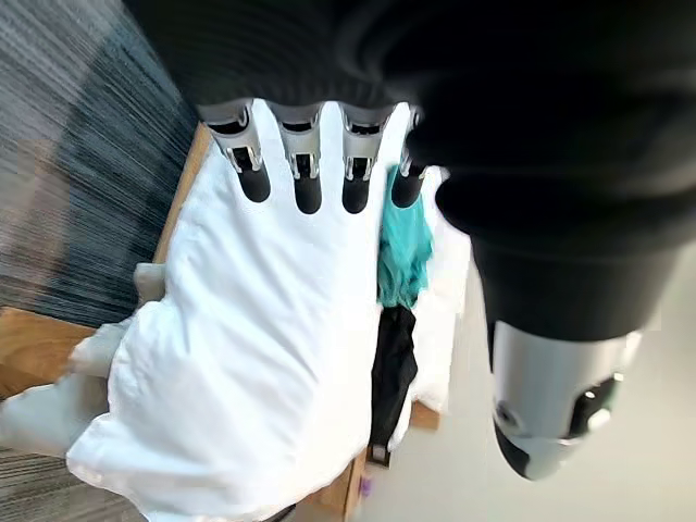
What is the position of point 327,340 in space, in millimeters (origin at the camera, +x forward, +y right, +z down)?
(438, -35, 77)

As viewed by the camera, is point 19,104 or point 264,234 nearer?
point 264,234

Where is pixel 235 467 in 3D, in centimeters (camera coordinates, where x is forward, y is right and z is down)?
(39.0, -13.7, 21.3)

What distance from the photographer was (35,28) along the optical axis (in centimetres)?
56.0

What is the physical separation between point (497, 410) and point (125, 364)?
0.456 meters

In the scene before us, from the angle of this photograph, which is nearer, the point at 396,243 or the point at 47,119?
the point at 396,243

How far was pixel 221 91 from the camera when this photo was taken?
7.9 centimetres

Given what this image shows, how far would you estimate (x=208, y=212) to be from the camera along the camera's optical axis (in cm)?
48.9

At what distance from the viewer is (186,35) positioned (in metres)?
0.063

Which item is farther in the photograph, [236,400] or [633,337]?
[236,400]

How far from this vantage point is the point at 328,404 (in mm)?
442

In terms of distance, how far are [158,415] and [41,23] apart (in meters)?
0.702

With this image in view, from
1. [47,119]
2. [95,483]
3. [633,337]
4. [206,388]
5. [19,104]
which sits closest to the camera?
[633,337]

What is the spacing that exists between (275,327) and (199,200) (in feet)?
0.768

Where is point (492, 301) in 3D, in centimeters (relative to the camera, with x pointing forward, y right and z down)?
(7.4, 3.0, 0.4)

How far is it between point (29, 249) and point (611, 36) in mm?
838

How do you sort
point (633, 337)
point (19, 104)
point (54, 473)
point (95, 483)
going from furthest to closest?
point (54, 473)
point (19, 104)
point (95, 483)
point (633, 337)

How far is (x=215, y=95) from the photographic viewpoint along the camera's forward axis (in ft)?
0.266

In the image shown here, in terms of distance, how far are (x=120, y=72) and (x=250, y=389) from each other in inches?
29.66

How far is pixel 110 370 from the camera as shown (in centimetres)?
42.7

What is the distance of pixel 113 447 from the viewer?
1.344 feet

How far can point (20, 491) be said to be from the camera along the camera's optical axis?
651 millimetres

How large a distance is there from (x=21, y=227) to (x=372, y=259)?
61.9cm
